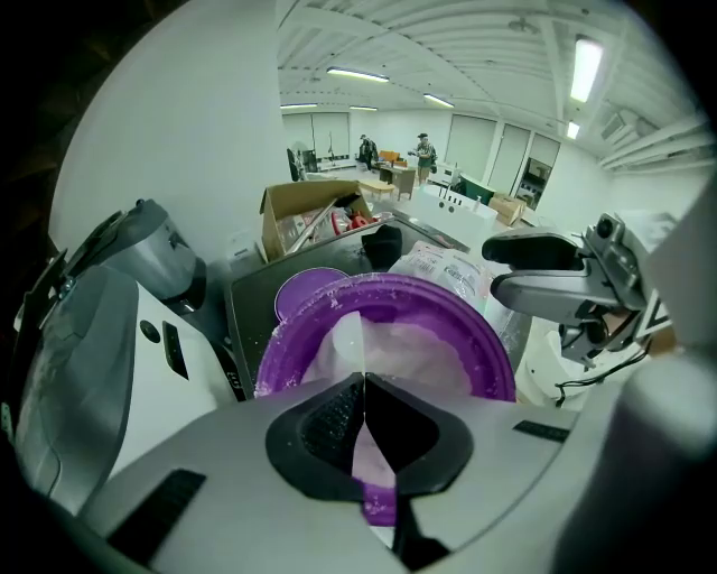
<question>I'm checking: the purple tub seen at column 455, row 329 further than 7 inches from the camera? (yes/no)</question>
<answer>No.</answer>
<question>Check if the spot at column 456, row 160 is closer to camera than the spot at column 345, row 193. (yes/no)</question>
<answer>No.</answer>
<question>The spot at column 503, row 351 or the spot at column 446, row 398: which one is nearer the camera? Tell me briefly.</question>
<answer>It's the spot at column 446, row 398.</answer>
